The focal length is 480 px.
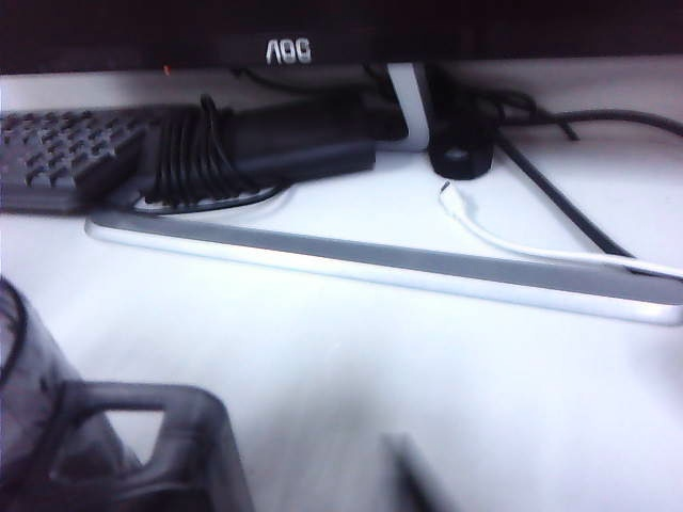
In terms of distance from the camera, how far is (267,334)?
0.691 ft

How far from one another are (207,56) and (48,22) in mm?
99

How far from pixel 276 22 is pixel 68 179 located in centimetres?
16.4

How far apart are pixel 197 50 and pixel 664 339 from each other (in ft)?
0.803

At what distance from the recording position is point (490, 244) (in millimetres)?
237

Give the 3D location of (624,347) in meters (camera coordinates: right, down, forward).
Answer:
(0.103, 0.034, 0.181)

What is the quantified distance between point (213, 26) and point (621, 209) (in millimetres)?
221

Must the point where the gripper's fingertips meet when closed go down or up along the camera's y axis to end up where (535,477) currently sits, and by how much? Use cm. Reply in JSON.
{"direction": "down", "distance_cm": 3.0}

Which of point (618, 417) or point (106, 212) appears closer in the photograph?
point (618, 417)

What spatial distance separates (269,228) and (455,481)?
16.9cm

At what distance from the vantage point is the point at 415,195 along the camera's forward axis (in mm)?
285

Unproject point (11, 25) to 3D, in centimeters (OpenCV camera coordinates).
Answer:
(-19.2, -13.1, 27.5)

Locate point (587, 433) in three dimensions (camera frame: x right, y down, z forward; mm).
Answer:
(77, 58, 157)

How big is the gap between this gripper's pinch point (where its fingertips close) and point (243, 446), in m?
0.083

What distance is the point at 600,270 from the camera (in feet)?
0.681

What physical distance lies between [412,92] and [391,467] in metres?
0.193

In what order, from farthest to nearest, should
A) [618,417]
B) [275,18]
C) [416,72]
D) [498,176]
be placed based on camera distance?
[498,176], [416,72], [275,18], [618,417]

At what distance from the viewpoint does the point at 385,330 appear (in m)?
0.203

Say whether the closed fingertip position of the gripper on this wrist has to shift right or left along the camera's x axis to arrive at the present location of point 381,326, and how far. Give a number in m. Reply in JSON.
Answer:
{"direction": "right", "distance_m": 0.023}

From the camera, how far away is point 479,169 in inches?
11.36

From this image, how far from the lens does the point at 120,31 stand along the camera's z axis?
0.255 metres

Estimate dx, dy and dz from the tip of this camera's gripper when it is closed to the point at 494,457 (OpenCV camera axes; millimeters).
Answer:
(55, 27, 59)

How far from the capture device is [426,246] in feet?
0.798

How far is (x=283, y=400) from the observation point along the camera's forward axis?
18.2 cm

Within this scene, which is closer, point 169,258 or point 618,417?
point 618,417

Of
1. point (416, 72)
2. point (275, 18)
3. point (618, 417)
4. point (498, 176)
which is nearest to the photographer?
point (618, 417)
